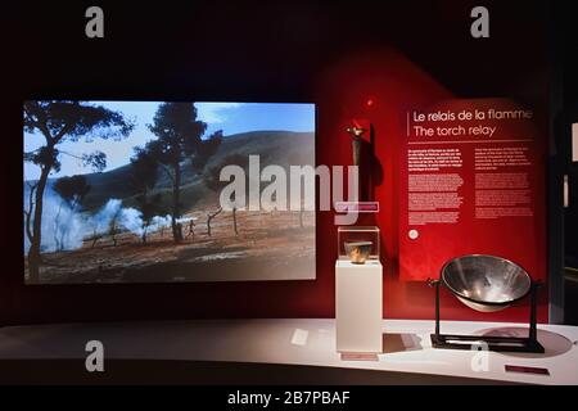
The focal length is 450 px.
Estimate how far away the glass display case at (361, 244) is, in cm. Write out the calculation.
Edge pixels: (337, 243), (380, 243)
Physical size ~ 31.2 cm
Size in the image = 380 - 337 = 43 px
Depth = focal length * physical size / size in the image = 450 * 31.2 / 43 = 326.5 cm
